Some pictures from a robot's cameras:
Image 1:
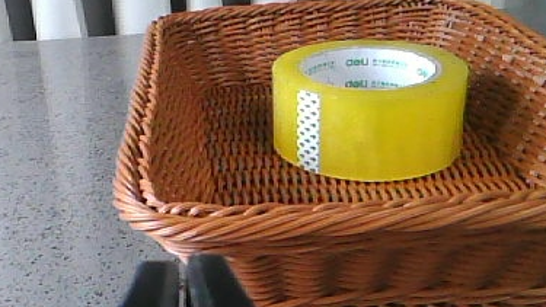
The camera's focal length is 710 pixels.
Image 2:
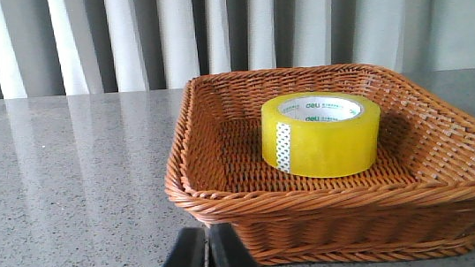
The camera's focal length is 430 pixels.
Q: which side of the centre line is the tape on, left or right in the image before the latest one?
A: right
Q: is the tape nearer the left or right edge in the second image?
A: right
